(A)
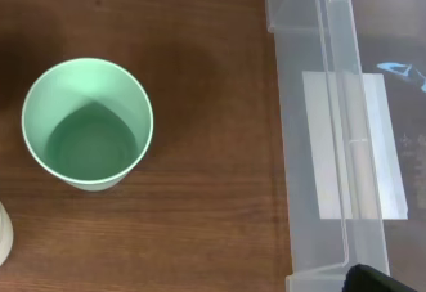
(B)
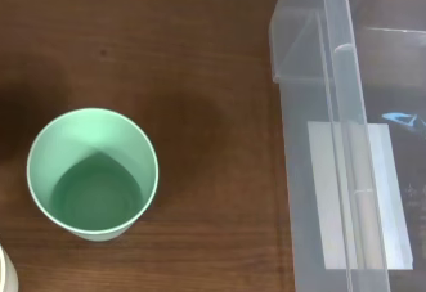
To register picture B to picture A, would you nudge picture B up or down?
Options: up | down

up

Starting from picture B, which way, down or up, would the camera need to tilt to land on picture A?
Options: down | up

down

